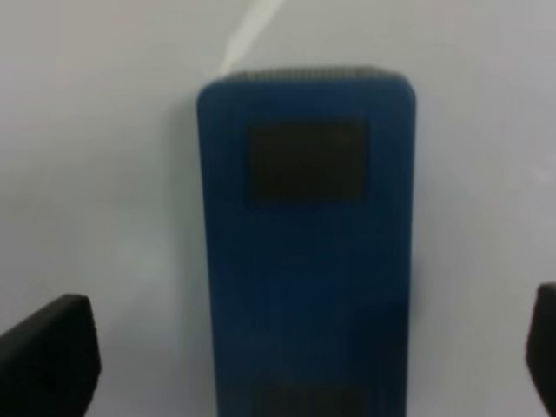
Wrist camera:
Estimate, in the real 3D scene, the distance from the eraser at x=306, y=252 to pixel x=526, y=400. (Unit: centimetres) Roughly is fine.
=> As the crow flies, the eraser at x=306, y=252 to pixel x=526, y=400 is 9 centimeters.
how far is it pixel x=539, y=163 to pixel x=407, y=260
(Unit: centimetres) Roughly is fine.
=> From pixel x=539, y=163 to pixel x=407, y=260 it is 5 centimeters.
Please tell me the depth of the eraser at x=306, y=252 as seen from the camera. (Unit: centimetres) Roughly is fine.
=> From the lens, the eraser at x=306, y=252 is about 13 centimeters away.
Distance from camera: which is greater, pixel x=510, y=404 or pixel x=407, y=260?
=> Of pixel x=510, y=404 and pixel x=407, y=260, the one sitting further away is pixel x=510, y=404.
Roughly how far is pixel x=29, y=31 from pixel x=539, y=270 in the actual scene? (Unit: centimetres) Roughly is fine.
=> The direct distance between pixel x=29, y=31 and pixel x=539, y=270 works out to 15 centimeters.
